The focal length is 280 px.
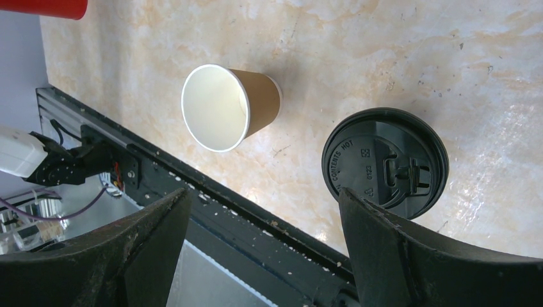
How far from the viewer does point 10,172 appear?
417 mm

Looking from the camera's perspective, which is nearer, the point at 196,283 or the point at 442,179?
the point at 442,179

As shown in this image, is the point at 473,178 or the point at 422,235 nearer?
the point at 422,235

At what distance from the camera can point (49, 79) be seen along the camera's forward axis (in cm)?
63.8

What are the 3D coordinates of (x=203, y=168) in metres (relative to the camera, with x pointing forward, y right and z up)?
(0.444, -0.109, -0.021)

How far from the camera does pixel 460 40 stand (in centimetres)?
23.3

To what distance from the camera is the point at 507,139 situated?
9.22 inches

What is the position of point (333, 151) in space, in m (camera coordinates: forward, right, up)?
(0.216, 0.048, 0.003)

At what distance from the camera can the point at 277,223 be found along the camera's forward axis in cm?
40.1

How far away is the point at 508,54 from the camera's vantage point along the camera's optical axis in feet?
0.72

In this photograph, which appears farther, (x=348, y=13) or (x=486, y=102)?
(x=348, y=13)

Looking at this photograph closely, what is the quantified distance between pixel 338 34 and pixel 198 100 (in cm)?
16.2

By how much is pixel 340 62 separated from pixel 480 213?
20.0cm

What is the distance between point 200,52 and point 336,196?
11.02 inches

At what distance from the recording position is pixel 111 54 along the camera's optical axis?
1.602ft

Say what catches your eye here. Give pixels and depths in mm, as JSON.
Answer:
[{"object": "lidded cup", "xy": [384, 163], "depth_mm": 196}]

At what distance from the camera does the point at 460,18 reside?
229 mm

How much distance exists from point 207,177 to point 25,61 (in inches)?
22.41
